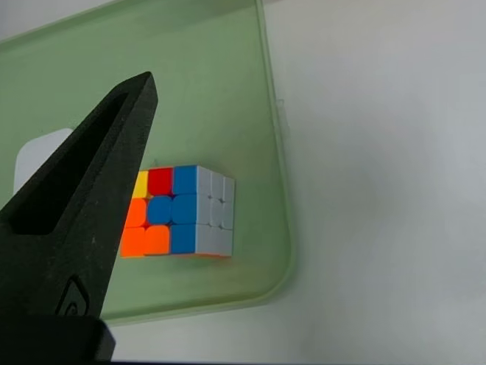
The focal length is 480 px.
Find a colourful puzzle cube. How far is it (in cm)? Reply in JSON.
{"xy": [181, 212], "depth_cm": 30.1}
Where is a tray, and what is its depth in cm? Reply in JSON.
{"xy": [17, 91], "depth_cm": 45.1}
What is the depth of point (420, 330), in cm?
29.1
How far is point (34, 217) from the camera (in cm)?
8.1
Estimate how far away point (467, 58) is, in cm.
32.9
